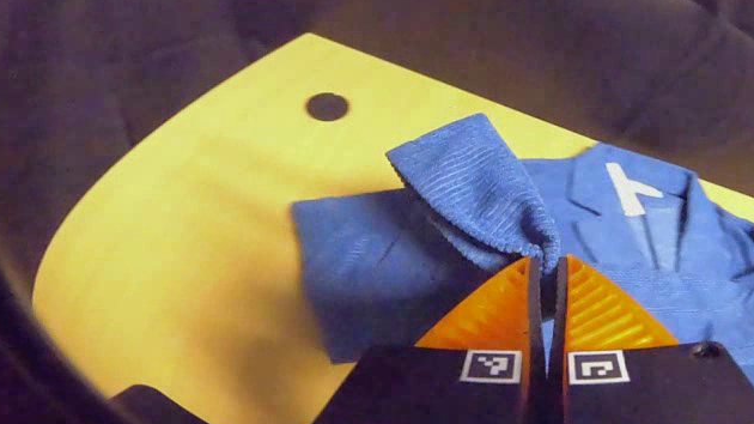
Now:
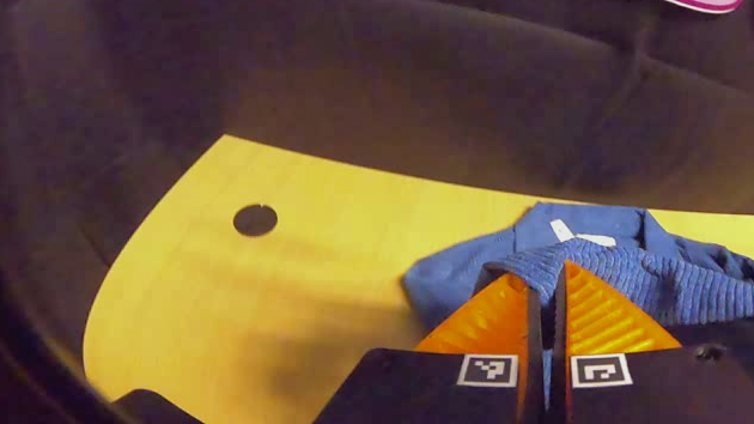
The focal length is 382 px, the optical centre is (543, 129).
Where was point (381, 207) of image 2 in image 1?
[449, 119]
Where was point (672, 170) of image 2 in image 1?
[725, 139]
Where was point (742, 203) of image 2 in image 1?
out of view
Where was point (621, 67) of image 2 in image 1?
[703, 27]
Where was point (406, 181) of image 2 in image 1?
[477, 102]
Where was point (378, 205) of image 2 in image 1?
[447, 116]
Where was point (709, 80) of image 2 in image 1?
out of view
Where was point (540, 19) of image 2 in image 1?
out of view
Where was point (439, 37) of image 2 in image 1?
out of view
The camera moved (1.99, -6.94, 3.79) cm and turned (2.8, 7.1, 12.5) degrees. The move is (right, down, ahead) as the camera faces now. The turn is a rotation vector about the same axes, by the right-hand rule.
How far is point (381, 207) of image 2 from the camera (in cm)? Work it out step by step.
In image 1: (449, 119)
Lens distortion: too large to triangulate
Depth ≈ 44.1 cm
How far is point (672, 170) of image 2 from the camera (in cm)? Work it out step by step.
In image 1: (725, 139)
Lens distortion: too large to triangulate
Depth ≈ 48.6 cm
